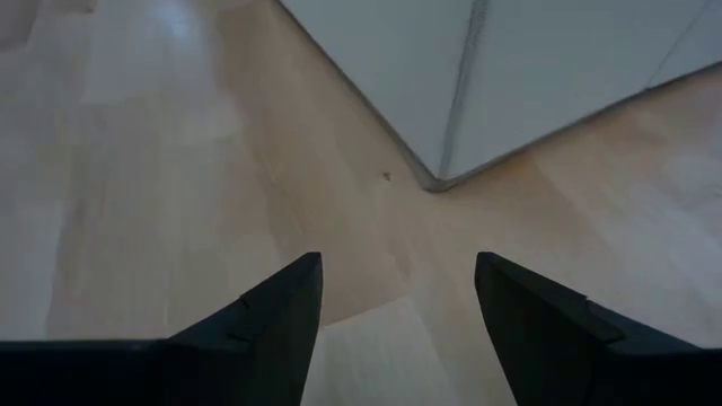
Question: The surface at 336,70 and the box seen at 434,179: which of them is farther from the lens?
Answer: surface at 336,70

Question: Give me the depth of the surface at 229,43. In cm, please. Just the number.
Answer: 26.1

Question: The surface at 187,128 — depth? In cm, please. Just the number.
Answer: 20.5

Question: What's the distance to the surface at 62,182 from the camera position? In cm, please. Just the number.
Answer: 18.1

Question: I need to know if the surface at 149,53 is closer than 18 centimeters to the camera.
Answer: No

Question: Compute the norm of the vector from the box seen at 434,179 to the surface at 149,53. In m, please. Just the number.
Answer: 0.223

